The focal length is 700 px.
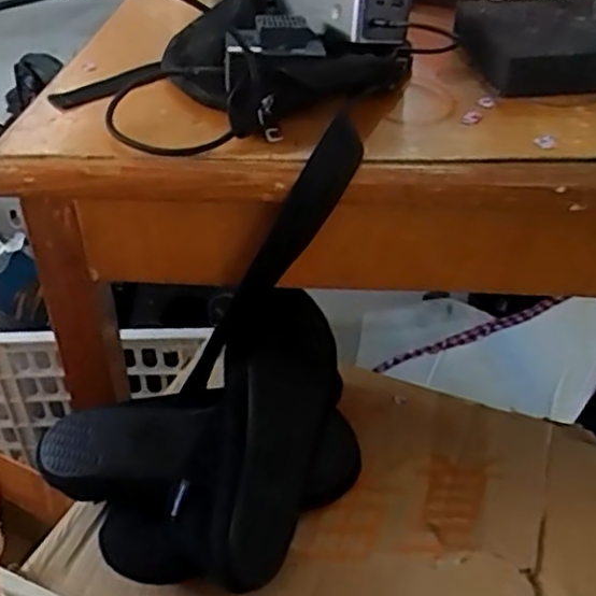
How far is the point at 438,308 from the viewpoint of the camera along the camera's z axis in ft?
3.60

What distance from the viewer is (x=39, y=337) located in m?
0.79

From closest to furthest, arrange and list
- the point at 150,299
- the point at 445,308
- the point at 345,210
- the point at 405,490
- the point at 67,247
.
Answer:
the point at 345,210 < the point at 67,247 < the point at 405,490 < the point at 150,299 < the point at 445,308

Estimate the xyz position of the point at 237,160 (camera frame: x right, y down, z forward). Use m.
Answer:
(-0.042, -0.094, 0.467)

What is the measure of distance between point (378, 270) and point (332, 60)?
15.7 cm

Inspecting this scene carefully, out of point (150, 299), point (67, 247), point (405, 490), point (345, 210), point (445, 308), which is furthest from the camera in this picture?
point (445, 308)

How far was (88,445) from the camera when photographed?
0.54 m

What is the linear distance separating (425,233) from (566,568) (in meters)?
0.26

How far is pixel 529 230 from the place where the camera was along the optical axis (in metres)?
0.49

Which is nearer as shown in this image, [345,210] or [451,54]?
[345,210]

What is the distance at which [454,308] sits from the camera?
108.3 centimetres

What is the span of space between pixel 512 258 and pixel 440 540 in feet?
0.72

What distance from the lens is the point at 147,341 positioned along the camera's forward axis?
2.575 feet

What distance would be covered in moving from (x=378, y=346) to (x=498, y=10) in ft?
2.10

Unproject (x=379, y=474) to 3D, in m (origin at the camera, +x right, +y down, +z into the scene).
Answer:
(0.065, 0.145, 0.605)

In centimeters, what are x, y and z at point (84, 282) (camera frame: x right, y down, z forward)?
(-17.2, -1.3, 55.1)

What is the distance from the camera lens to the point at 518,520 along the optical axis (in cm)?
56.9

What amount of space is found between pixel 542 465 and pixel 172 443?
308 mm

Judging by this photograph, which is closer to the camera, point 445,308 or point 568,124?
point 568,124

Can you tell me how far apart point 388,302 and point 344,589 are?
0.66 m

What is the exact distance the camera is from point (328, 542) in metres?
0.56

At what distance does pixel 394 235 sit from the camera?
0.50m

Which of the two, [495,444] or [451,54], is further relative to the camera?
[495,444]
